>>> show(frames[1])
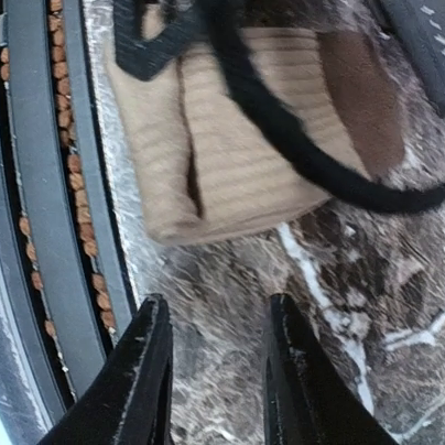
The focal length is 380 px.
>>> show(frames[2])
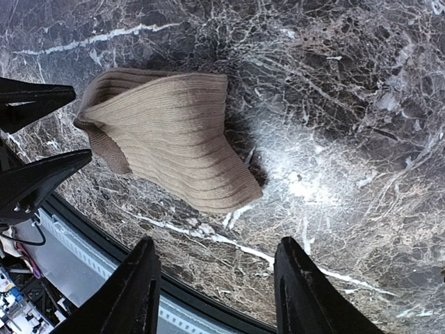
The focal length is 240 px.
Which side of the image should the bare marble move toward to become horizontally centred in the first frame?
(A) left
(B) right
(A) left
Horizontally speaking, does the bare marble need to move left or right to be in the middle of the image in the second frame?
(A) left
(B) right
(A) left
